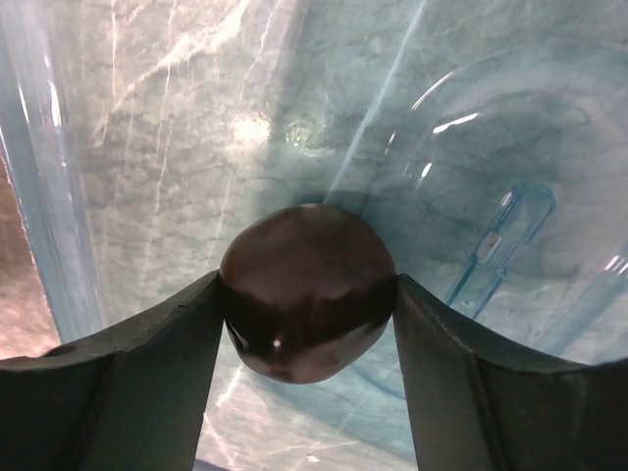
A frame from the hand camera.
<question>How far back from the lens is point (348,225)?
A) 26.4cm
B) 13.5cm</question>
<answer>B) 13.5cm</answer>
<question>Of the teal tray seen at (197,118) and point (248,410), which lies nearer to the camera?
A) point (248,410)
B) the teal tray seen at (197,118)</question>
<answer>B) the teal tray seen at (197,118)</answer>
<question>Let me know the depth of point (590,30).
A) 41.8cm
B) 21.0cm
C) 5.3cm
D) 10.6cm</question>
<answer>D) 10.6cm</answer>
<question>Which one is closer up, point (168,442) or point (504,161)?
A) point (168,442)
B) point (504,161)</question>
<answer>A) point (168,442)</answer>
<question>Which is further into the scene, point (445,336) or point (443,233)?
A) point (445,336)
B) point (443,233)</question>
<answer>B) point (443,233)</answer>
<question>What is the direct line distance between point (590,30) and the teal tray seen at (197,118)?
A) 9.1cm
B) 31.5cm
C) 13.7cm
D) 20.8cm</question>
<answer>C) 13.7cm</answer>
